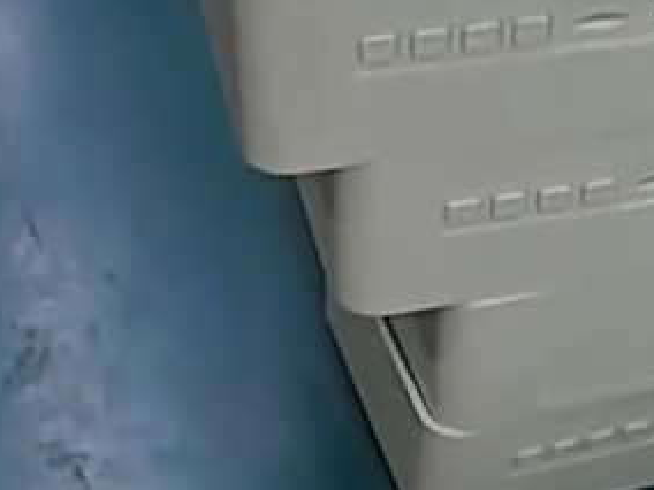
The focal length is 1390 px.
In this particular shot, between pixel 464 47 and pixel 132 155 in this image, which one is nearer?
pixel 464 47

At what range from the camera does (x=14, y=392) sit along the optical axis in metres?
0.445

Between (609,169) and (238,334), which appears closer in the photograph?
(609,169)

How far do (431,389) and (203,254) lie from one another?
0.133 m

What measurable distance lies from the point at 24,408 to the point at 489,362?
0.161 m

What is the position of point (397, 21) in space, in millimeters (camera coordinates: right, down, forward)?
(14, -45, 278)

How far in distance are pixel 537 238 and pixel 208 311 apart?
161mm

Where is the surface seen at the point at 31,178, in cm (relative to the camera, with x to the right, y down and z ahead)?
(-11.0, -2.5, 51.7)

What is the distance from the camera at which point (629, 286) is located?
0.351 meters

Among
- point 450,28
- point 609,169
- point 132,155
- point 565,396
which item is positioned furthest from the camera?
point 132,155

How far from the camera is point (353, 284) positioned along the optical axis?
330mm

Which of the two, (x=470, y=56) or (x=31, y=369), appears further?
(x=31, y=369)

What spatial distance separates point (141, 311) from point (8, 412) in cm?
5.3

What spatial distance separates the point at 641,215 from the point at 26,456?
201 mm

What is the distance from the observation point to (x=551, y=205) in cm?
32.4

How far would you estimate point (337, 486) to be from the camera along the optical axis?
1.397 feet

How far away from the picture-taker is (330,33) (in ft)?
0.904

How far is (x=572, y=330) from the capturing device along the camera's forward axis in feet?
1.169

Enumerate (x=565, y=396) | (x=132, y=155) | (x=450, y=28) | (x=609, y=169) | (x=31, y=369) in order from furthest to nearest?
(x=132, y=155), (x=31, y=369), (x=565, y=396), (x=609, y=169), (x=450, y=28)

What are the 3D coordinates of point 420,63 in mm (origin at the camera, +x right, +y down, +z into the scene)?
(20, -38, 290)

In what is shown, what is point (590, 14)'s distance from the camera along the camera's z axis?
291 millimetres

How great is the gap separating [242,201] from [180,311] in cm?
4.3

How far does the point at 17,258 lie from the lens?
492 mm
